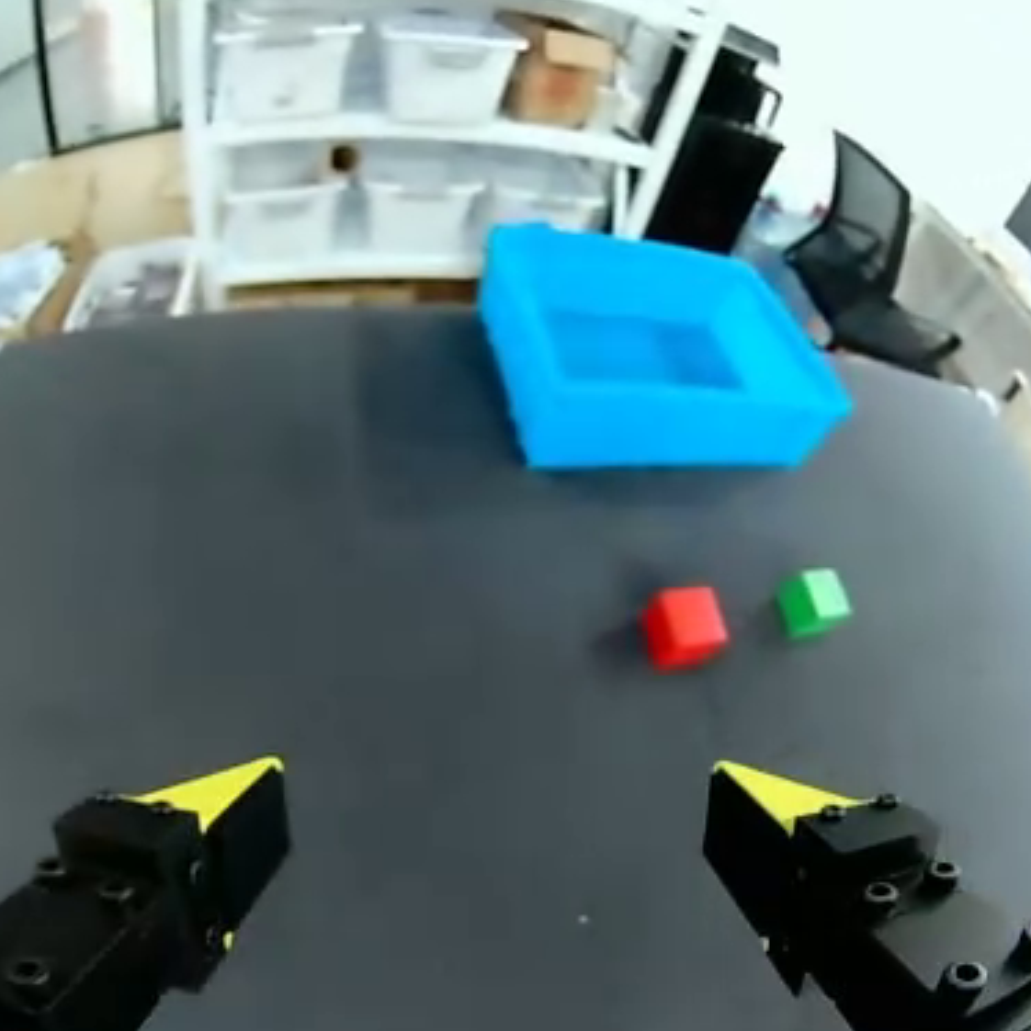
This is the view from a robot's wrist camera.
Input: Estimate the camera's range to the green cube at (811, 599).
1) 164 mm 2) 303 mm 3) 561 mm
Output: 2) 303 mm
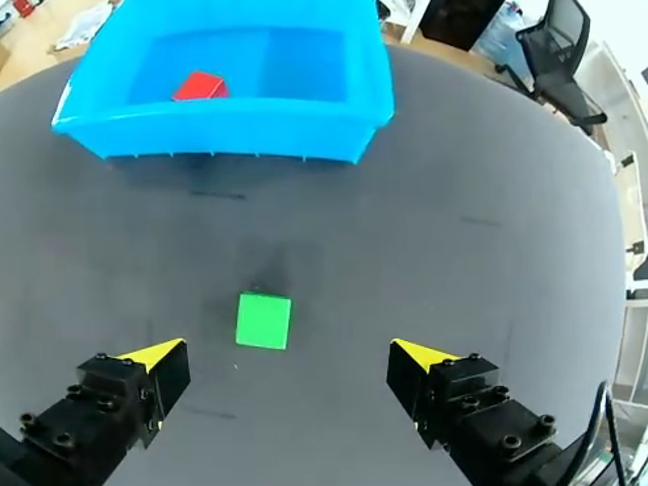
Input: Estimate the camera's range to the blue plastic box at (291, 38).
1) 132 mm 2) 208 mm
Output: 2) 208 mm
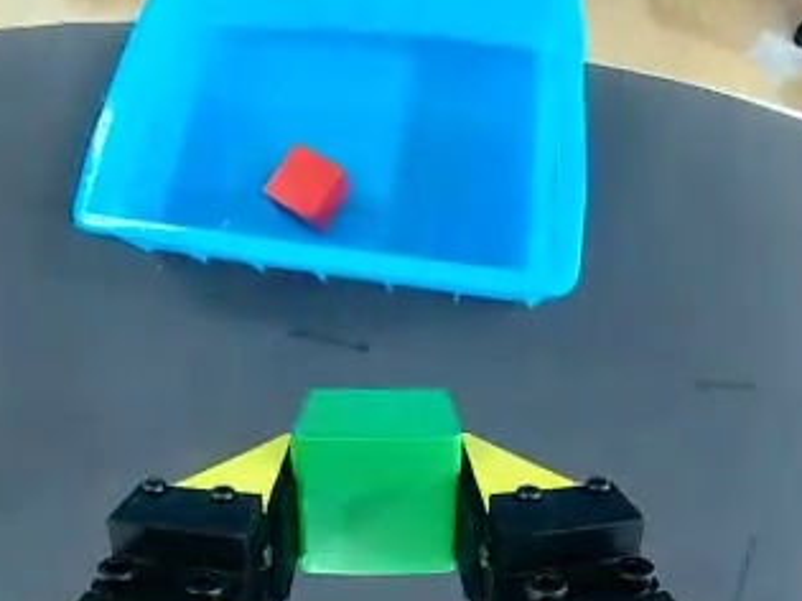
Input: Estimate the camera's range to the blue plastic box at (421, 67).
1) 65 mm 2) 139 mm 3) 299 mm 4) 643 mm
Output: 3) 299 mm
